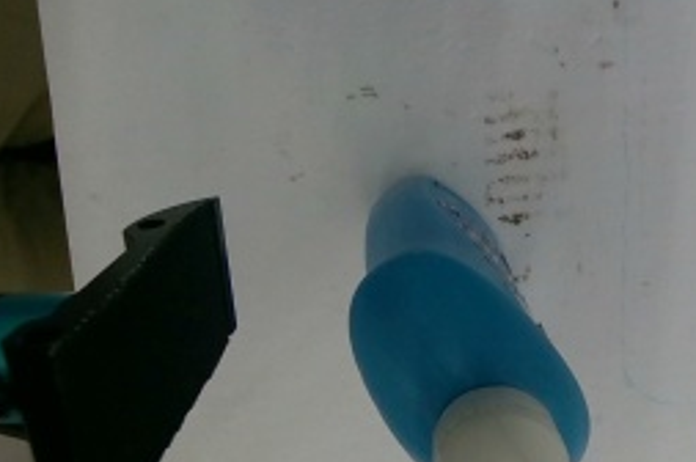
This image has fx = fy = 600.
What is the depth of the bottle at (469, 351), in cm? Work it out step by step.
Actual size ~ 4.8 cm
Opposite edges: (378, 403), (529, 318)
Size in pixels = sqrt((529 - 378)**2 + (403 - 318)**2) = 173 px
Depth = focal length * actual size / size in pixels = 600 * 4.8 / 173 = 16.6 cm
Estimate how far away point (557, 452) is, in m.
0.138
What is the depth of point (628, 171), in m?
0.326
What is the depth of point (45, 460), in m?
0.060
